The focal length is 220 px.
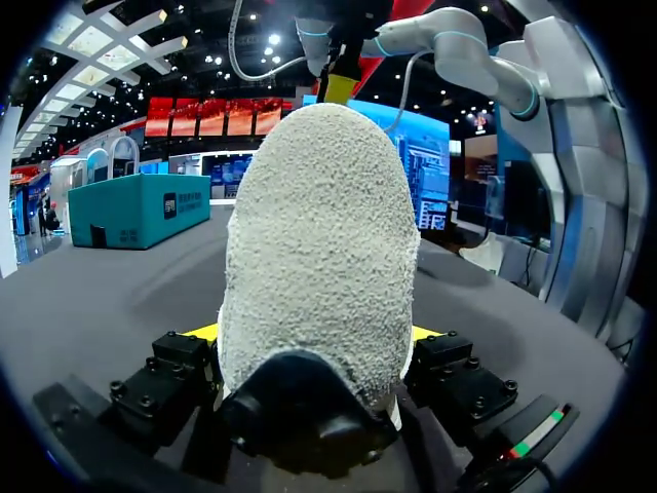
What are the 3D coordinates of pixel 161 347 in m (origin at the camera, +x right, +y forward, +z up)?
(-0.057, 0.056, -0.036)

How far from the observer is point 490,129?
3.179m

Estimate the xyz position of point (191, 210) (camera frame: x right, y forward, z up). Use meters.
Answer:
(-0.347, 0.500, 0.096)

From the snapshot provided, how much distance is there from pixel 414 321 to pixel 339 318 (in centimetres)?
14.6

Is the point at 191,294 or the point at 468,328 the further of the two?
the point at 191,294

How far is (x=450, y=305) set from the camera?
196mm

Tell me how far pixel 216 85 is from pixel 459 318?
6.234m

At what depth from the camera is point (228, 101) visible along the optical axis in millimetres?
4330

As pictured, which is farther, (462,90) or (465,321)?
(462,90)

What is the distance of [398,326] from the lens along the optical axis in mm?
59

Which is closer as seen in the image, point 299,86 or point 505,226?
point 505,226

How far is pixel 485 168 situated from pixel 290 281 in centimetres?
526.6

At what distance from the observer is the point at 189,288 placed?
0.204 m

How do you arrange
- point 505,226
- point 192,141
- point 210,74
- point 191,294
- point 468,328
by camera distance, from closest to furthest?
point 468,328, point 191,294, point 505,226, point 210,74, point 192,141

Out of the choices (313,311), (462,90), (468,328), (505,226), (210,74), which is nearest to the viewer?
(313,311)

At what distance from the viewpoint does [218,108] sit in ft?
14.170

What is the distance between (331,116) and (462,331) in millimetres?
189

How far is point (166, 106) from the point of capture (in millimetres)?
3790

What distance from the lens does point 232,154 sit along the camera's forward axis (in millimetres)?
4810

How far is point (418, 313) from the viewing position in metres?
0.184

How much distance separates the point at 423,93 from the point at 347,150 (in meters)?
5.645

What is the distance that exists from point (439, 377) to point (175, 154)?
625.1 cm

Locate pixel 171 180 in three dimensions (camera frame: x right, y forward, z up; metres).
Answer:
(-0.329, 0.379, 0.144)
